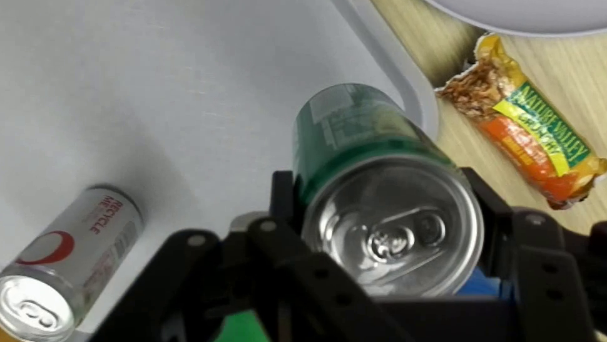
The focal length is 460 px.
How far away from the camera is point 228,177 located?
1.122ft

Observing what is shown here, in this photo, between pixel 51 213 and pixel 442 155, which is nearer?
pixel 442 155

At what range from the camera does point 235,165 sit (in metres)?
0.336

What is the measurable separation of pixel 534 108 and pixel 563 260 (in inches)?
8.04

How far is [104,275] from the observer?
1.005 ft

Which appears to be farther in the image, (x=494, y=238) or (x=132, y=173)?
(x=132, y=173)

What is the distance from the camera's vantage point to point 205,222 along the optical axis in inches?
14.28

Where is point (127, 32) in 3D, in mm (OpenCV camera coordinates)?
(-117, -92, 295)

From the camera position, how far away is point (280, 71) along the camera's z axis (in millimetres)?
300

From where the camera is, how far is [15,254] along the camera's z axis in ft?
1.299

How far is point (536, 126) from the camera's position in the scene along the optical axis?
0.280m

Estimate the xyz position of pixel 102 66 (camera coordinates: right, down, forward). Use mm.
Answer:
(-139, -72, 307)

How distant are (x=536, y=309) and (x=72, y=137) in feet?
1.099

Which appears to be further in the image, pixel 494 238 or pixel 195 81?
pixel 195 81

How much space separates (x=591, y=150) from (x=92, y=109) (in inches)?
13.23

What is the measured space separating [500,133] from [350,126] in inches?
6.51

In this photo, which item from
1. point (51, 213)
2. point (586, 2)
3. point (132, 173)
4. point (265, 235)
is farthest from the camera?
point (51, 213)

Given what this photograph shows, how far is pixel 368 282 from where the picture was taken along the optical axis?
0.144 metres

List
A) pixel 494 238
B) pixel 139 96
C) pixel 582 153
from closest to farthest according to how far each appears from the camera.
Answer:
pixel 494 238 < pixel 582 153 < pixel 139 96

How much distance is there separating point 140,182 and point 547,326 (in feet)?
1.045

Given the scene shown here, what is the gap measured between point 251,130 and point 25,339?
0.194 m

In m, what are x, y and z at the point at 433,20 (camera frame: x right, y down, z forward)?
(0.080, -0.093, 0.281)

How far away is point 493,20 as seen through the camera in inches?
10.44
